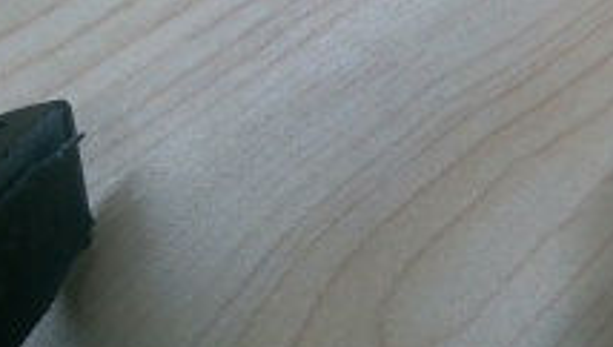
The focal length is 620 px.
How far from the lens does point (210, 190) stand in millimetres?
101

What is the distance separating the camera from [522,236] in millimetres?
95

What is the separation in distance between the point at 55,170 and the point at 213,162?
1.07 inches

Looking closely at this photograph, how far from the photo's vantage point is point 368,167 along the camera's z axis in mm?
100

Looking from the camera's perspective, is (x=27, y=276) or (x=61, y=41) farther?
(x=61, y=41)

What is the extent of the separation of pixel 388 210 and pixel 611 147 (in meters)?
0.039

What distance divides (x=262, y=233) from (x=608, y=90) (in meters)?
0.063

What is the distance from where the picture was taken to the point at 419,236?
0.316 ft

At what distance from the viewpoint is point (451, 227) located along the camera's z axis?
0.096m

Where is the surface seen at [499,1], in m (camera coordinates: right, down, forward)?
(0.035, -0.031, 0.109)

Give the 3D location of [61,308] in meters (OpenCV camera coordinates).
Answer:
(-0.036, 0.020, 0.096)

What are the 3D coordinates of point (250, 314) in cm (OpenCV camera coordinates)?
(-0.8, 2.1, 9.4)

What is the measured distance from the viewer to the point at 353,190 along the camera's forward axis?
0.099 meters

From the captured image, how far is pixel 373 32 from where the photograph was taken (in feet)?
0.356

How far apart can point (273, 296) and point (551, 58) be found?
6.2cm

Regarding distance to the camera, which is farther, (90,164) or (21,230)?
(90,164)

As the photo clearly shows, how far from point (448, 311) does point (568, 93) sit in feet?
0.140

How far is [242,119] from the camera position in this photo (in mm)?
105

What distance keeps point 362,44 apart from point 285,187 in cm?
2.9

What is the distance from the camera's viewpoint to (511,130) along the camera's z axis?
0.332ft

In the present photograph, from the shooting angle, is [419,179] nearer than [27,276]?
No
